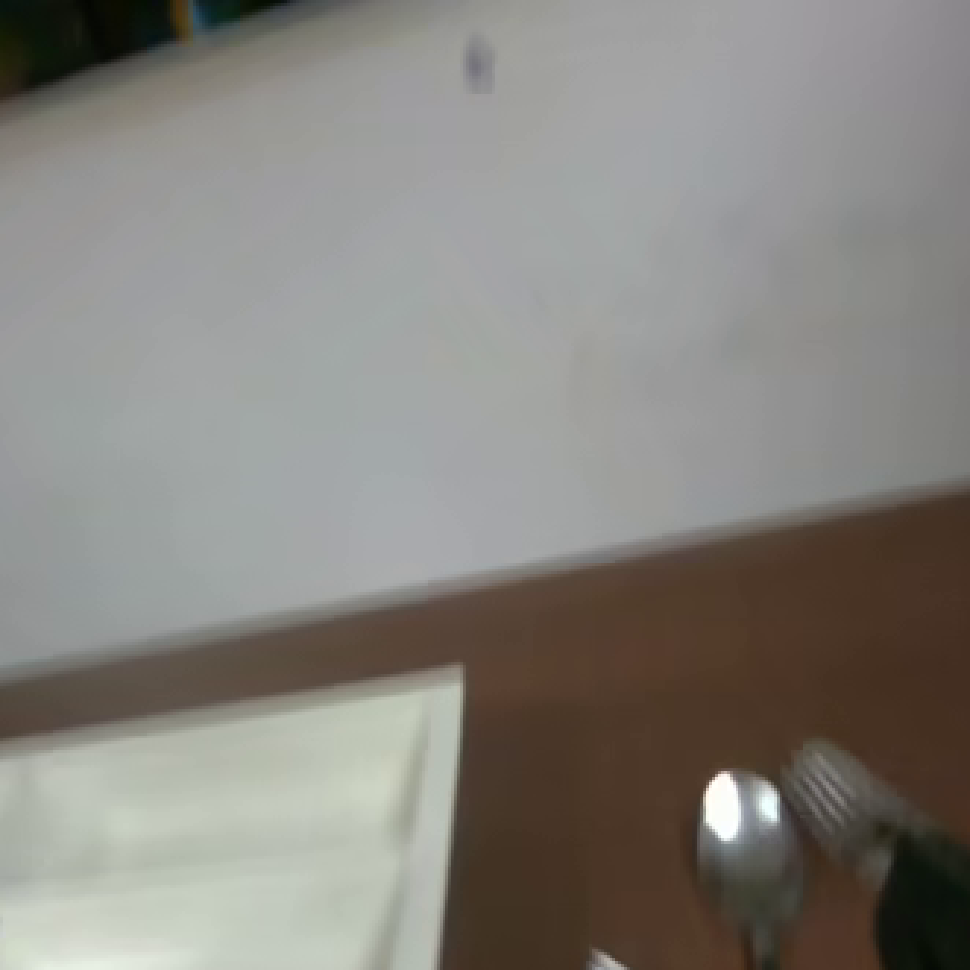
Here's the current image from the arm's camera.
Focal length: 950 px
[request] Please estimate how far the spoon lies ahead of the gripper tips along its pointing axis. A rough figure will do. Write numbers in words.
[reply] twenty-five centimetres
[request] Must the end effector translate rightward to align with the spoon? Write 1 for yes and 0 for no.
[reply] 1
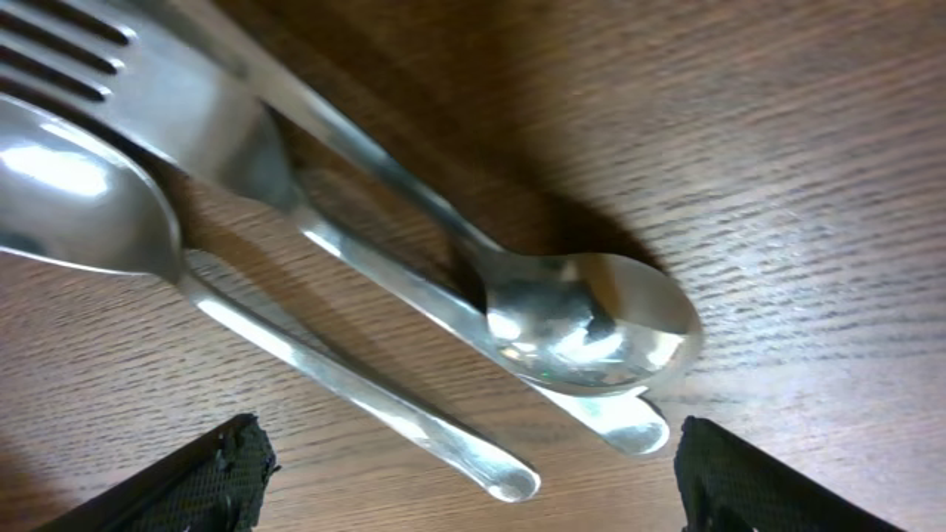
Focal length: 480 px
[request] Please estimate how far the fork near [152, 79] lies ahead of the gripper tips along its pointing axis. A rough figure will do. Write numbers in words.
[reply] three centimetres
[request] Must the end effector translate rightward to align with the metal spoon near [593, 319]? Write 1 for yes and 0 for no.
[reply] 1
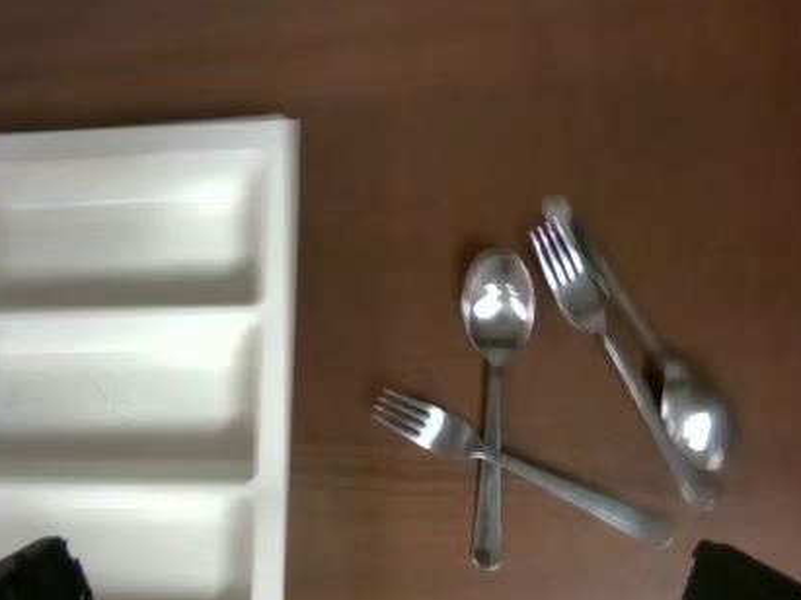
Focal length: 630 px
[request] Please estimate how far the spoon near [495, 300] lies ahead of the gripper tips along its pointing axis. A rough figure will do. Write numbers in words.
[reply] thirty centimetres
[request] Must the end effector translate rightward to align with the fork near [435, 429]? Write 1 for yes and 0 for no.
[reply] 1
